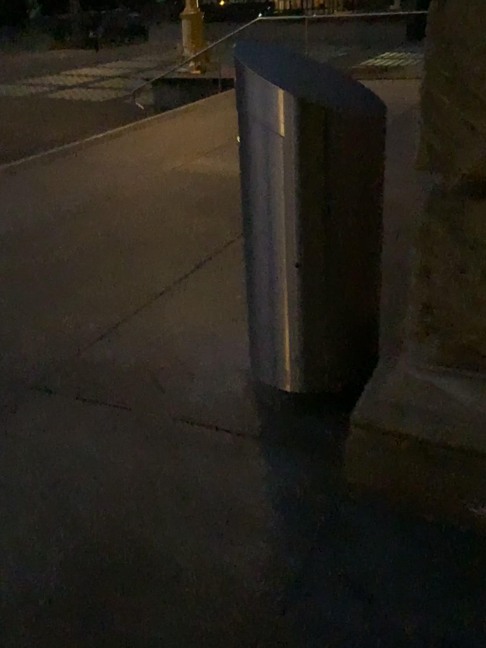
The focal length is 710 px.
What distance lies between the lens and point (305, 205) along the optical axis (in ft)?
7.46

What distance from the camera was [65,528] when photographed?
2.12 meters

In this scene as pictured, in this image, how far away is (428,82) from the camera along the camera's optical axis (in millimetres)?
1750

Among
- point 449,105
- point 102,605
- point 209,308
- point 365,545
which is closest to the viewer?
point 449,105

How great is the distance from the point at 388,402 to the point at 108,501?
35.8 inches

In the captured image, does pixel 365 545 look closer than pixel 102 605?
No

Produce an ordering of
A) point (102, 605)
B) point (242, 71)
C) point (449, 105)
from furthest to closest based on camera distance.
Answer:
point (242, 71) → point (102, 605) → point (449, 105)

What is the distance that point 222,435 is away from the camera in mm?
2510

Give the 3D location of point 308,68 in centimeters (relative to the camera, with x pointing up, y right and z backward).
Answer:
(84, 22, -229)

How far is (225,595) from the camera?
1871 millimetres

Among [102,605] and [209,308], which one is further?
[209,308]

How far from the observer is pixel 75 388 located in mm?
2838

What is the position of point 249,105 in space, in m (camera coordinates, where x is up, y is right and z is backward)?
(0.70, 0.02, -2.26)

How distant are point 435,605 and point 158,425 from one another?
3.78ft

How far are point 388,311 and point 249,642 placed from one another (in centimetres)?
115

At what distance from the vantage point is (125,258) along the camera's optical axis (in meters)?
4.09

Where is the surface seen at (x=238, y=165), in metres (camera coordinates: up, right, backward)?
(0.53, -0.01, -2.35)

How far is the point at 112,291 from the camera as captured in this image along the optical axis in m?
3.69

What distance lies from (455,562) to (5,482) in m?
1.40

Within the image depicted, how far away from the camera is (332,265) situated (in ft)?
7.89

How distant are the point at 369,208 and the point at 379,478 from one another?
2.87 feet

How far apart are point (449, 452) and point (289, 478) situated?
52 cm

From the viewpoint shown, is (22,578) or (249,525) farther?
(249,525)
